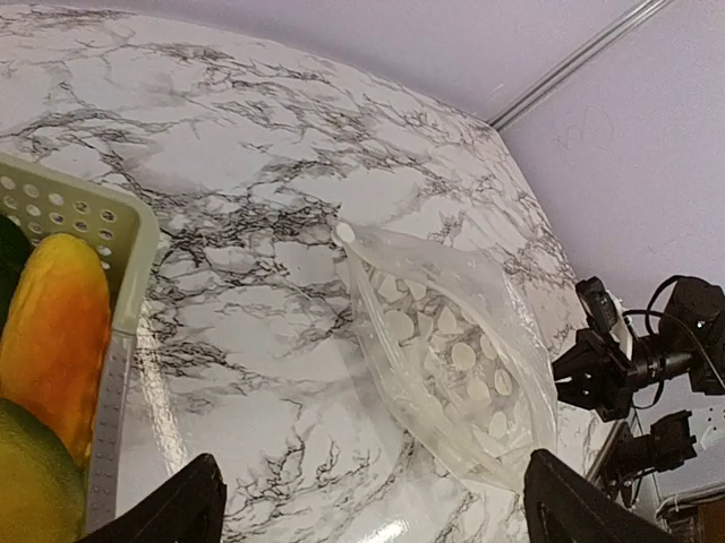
In the gripper's own frame, what is the left/right and up/down move toward the basket at <43, 200>? Answer: left 16.2 cm and up 6.5 cm
How much farther forward along the gripper's pointing direction is the basket at <43, 200> than the fingertips? Answer: roughly 7.8 cm
